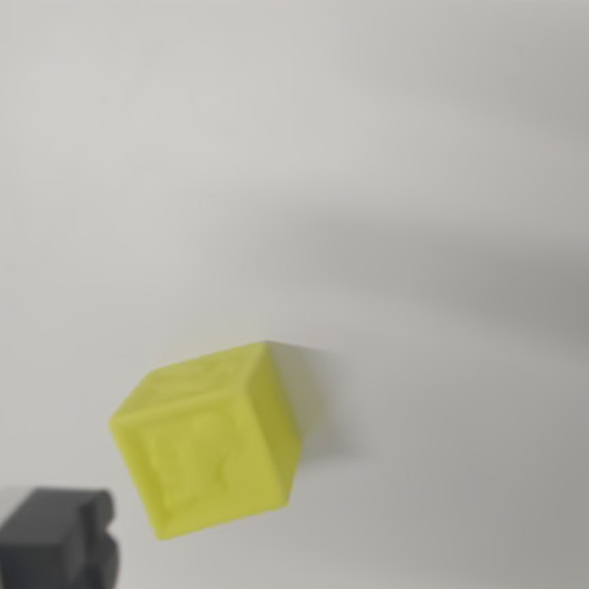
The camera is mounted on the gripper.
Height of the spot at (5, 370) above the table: 0.0 cm
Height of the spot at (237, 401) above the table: 5.1 cm
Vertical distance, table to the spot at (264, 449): 5.1 cm
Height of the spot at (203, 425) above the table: 4.9 cm
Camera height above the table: 29.6 cm
